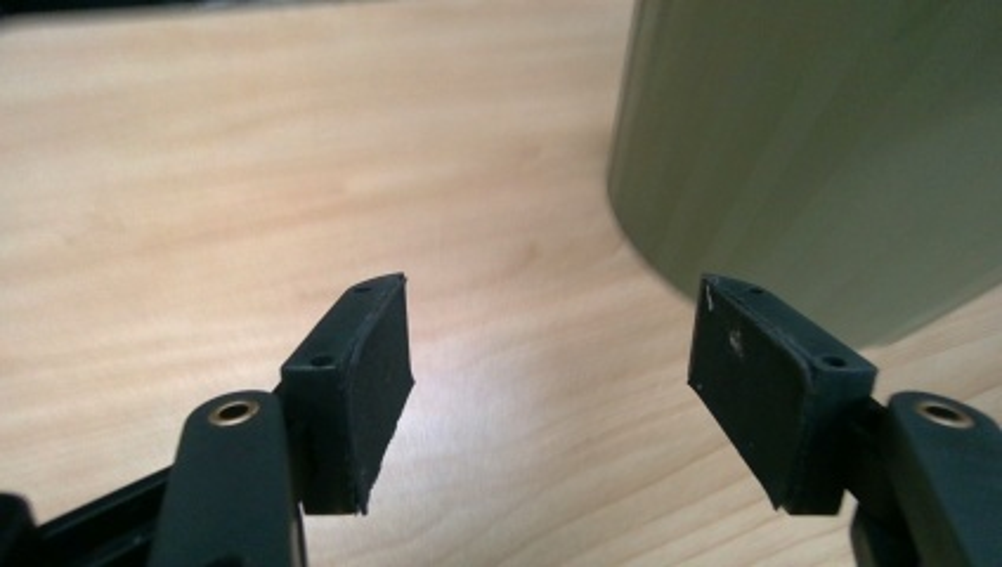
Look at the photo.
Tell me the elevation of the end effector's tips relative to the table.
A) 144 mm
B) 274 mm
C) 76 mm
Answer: C)
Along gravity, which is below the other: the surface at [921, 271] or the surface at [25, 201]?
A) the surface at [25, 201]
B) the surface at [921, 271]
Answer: A)
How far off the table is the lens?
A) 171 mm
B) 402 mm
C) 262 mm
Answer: A)
